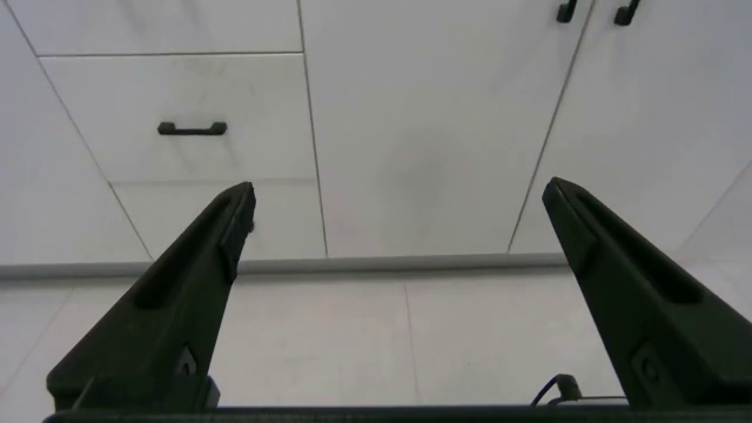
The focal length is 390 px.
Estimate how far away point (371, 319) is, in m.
0.818
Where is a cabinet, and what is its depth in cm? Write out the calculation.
Location: (435, 118)
Opposite edges: (315, 128), (546, 128)
Size in the image = 546 - 315 = 231 px
Physical size ≈ 37.3 cm
Depth = focal length * physical size / size in the image = 390 * 37.3 / 231 = 63.0 cm
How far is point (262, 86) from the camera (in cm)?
56.8
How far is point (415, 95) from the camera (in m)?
0.583
